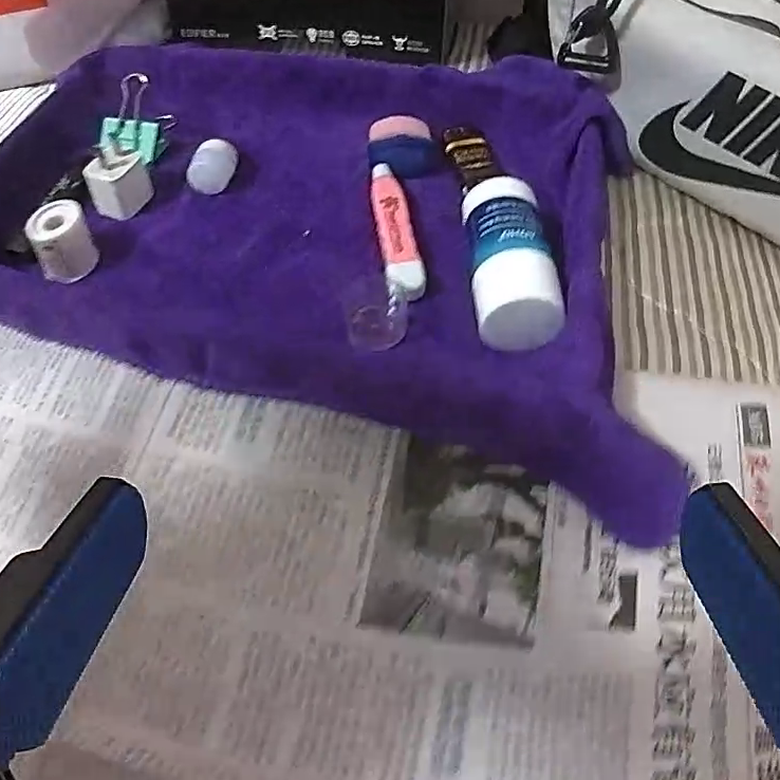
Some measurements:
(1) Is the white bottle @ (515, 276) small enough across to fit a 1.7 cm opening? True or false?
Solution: False.
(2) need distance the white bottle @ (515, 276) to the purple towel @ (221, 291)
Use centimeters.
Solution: 13.4 cm.
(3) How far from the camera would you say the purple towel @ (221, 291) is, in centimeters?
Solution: 29.1 cm.
